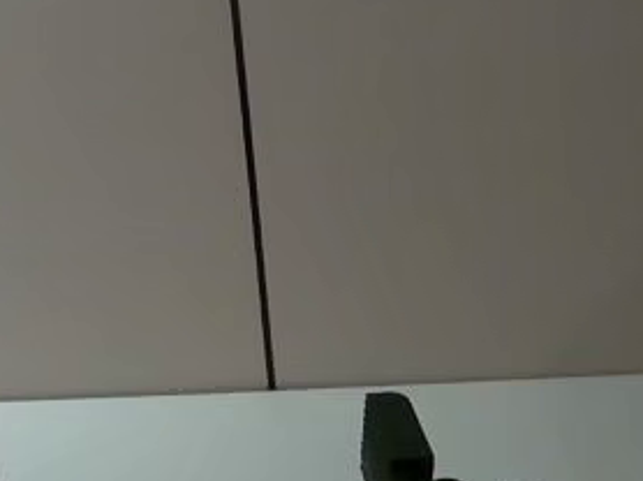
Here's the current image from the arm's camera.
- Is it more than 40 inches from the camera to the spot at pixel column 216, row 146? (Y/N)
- N
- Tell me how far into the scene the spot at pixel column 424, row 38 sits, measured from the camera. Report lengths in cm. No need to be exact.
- about 45 centimeters
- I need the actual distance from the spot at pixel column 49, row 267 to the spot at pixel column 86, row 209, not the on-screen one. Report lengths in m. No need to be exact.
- about 0.04 meters
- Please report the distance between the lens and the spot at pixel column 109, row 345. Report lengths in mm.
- about 537 millimeters
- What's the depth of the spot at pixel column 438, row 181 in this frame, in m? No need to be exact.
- about 0.49 meters
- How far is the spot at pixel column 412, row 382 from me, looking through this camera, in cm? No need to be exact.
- about 56 centimeters
